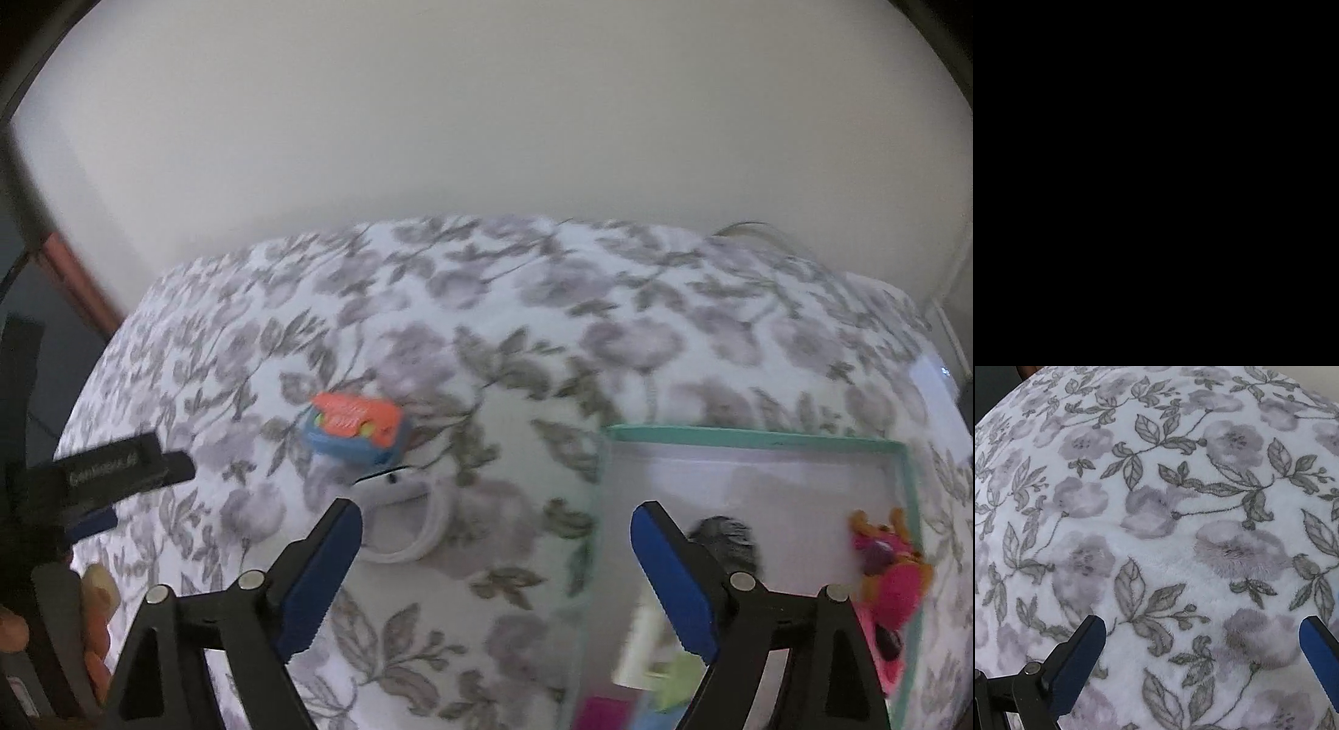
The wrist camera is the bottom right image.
**If I'm looking through this camera, how far away is the point at x=1150, y=533? In millimeters, please. Return JSON.**
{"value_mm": 198}

**Which object lies further away from the lens, the point at x=1290, y=586 or the point at x=1313, y=452? Return JSON.**
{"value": "point at x=1313, y=452"}

**depth from camera for the floral-covered bench at x=1163, y=470
In millimeters, please. Return JSON.**
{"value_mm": 220}

